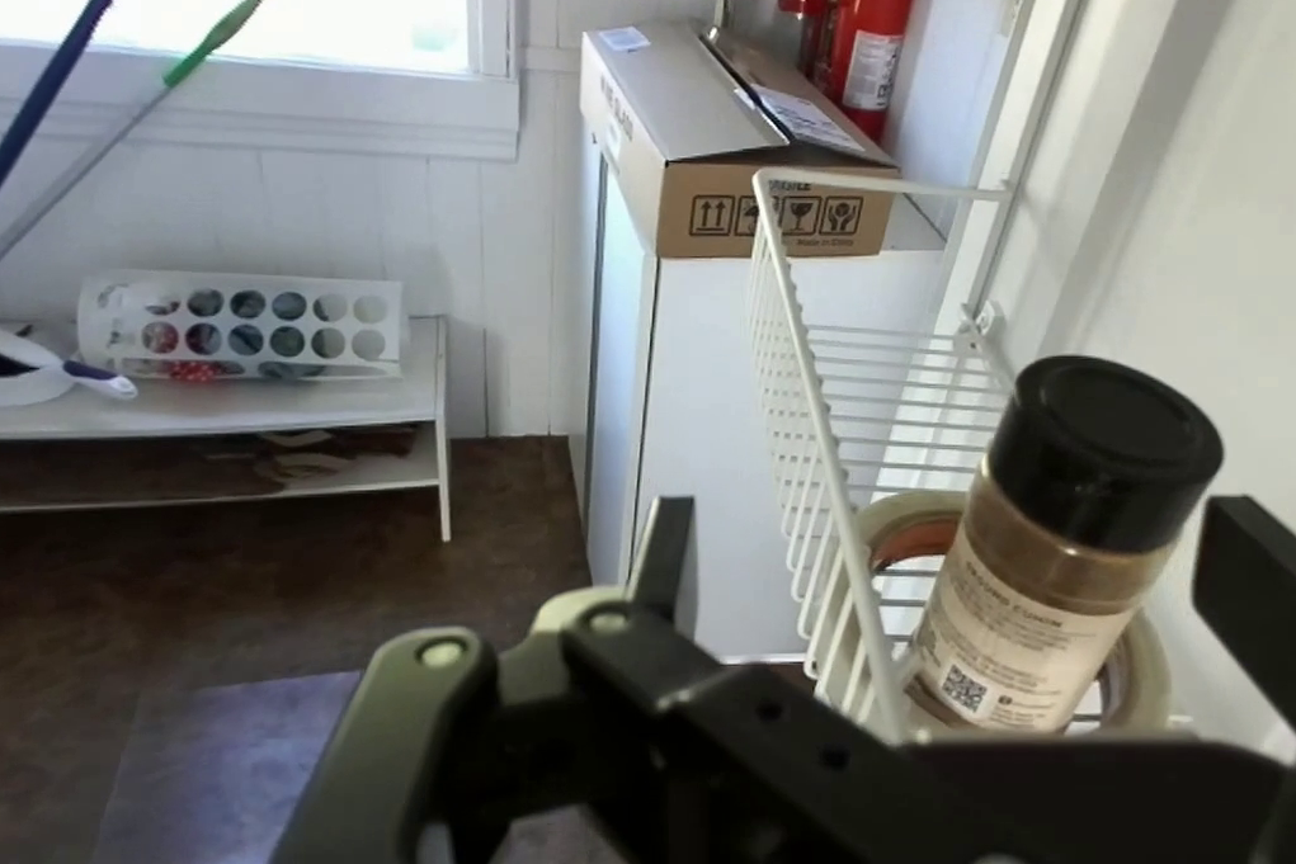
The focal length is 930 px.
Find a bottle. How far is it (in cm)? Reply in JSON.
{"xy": [1049, 560], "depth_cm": 20.3}
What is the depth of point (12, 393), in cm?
133.8
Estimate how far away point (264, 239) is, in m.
1.478
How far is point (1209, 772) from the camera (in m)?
0.091
